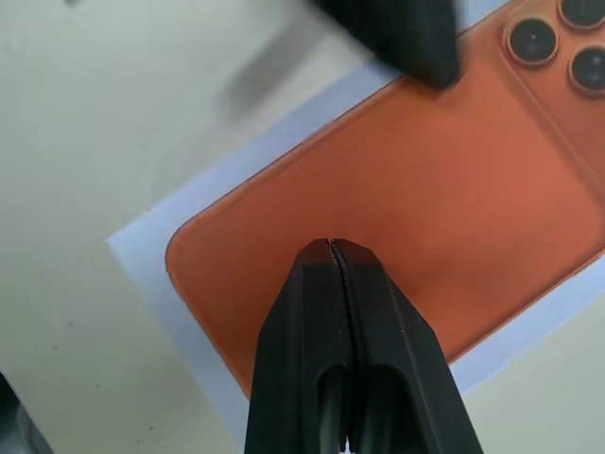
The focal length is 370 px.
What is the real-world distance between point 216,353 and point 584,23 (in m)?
0.14

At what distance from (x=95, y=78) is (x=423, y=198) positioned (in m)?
0.11

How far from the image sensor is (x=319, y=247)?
3.33 inches

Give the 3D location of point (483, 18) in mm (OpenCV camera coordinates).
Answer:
(57, -64, 114)

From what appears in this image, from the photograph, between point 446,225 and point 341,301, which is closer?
point 341,301

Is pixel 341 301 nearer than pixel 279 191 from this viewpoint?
Yes

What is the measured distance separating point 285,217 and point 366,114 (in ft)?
0.12

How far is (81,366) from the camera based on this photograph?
108 mm

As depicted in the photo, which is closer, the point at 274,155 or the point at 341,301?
the point at 341,301

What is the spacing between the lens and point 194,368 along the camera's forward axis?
0.319ft

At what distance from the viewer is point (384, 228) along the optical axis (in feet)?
0.33

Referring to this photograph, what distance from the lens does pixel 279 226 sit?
99mm

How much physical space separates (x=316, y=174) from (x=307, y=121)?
1.8 cm

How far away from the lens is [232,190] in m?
0.10

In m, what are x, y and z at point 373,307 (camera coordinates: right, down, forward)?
(0.013, 0.014, 0.066)

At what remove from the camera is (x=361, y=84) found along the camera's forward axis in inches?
4.37

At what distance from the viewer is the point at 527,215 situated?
0.333 ft

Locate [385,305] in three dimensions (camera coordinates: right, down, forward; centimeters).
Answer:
(1.6, 1.4, 6.7)

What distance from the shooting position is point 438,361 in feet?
0.20

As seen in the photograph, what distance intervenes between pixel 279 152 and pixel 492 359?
0.277 ft
